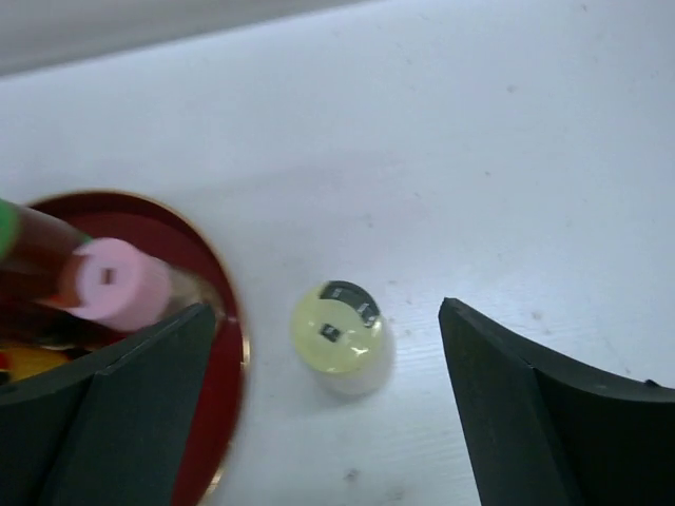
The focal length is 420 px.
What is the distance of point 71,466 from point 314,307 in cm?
14.2

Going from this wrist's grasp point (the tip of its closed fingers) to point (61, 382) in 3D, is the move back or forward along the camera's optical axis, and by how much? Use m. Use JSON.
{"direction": "back", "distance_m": 0.070}

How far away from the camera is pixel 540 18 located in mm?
391

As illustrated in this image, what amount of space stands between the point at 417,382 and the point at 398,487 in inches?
2.73

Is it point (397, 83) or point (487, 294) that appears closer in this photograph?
point (487, 294)

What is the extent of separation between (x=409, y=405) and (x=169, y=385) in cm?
21.3

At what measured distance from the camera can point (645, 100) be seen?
1.150 feet

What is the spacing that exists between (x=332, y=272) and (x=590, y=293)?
19.2cm

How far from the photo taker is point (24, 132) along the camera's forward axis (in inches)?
16.18

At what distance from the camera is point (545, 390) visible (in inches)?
2.90

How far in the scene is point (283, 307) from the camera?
322 mm

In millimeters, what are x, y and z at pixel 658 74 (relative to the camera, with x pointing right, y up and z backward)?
(278, 159, -358)

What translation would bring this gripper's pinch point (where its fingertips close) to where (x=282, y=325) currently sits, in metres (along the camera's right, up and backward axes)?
(-0.039, -0.033, -0.168)

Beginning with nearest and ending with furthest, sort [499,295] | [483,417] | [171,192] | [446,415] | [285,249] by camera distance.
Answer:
[483,417] < [446,415] < [499,295] < [285,249] < [171,192]

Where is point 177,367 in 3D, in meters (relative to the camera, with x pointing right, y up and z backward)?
(-0.046, -0.031, -0.117)

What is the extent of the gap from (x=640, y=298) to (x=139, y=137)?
1.458ft

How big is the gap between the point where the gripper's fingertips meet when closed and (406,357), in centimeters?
16.9

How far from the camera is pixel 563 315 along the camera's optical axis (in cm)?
29.9

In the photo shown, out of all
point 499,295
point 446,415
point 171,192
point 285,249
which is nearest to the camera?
point 446,415

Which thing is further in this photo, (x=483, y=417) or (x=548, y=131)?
(x=548, y=131)

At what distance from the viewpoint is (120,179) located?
1.244 feet

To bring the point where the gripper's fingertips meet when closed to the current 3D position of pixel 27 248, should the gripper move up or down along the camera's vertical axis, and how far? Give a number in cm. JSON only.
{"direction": "up", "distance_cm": 2.4}

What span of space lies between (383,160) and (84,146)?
0.288 metres

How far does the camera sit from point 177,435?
0.382 feet

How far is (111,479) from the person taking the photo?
8.4 centimetres

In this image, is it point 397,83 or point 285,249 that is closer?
point 285,249

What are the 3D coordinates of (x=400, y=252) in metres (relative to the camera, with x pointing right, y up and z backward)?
(0.048, 0.003, -0.327)
